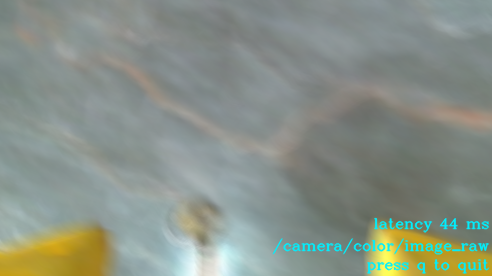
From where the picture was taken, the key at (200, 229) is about 163 mm away.
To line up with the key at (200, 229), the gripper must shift left.
